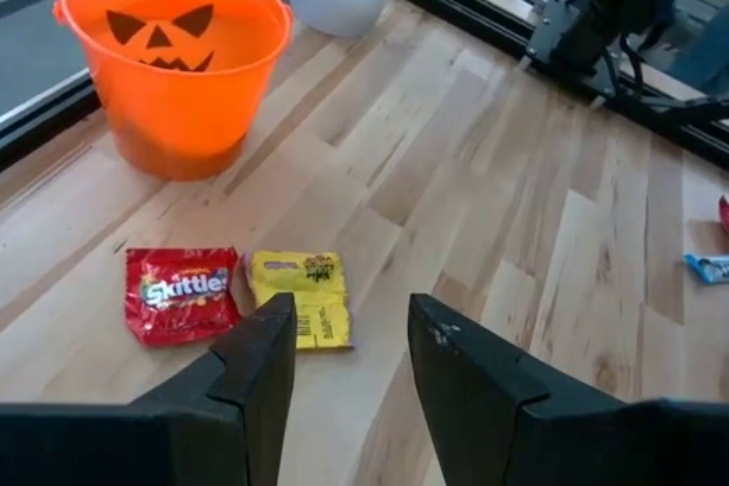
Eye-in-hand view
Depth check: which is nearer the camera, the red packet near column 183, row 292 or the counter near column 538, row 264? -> That would be the red packet.
